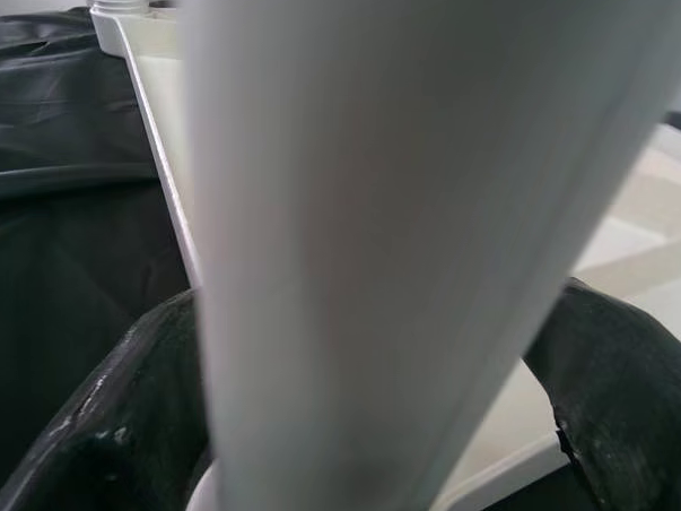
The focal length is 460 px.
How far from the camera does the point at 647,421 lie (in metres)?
0.063

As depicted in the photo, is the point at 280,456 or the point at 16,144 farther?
the point at 16,144

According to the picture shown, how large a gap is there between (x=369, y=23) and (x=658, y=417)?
6.5 cm

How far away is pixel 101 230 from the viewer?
23.2 centimetres

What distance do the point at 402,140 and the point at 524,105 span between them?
0.061 feet

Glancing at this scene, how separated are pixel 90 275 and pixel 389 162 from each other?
194mm

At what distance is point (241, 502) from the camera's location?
7.2 cm

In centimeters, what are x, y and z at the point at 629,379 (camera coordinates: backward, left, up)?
(-6.6, -4.2, -1.8)

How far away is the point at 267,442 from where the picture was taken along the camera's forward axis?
0.067 m

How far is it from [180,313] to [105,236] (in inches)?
7.23

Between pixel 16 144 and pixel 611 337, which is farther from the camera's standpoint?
pixel 16 144

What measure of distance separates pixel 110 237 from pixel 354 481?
205 mm

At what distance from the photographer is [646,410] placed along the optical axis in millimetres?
63

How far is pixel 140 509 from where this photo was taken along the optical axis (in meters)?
0.062

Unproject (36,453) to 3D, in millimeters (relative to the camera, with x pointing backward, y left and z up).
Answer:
(-58, 38, -25)

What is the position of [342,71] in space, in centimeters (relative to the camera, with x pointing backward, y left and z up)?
(-6.2, 0.0, 2.5)

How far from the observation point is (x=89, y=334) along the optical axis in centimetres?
19.2

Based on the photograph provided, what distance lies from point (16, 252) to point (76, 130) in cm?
12.2

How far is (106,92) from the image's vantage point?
35.0 cm

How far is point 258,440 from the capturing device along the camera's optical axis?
68mm

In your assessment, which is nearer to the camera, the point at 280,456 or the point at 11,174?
the point at 280,456
